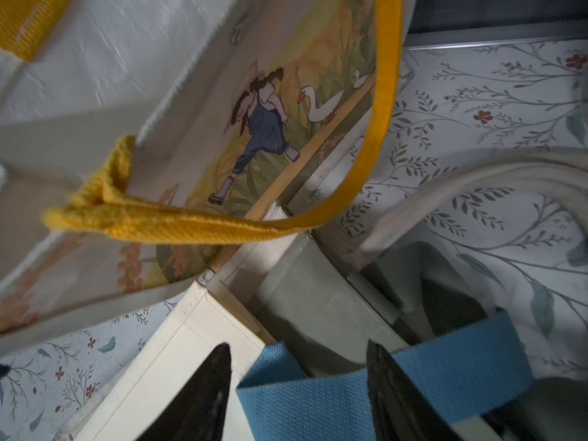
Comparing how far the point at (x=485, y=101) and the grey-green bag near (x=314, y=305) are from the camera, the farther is the point at (x=485, y=101).
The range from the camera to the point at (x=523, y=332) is 190 mm.
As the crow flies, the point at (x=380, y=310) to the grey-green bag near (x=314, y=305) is 50 mm.
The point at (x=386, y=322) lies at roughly 158 mm from the camera.
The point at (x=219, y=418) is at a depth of 85 mm.
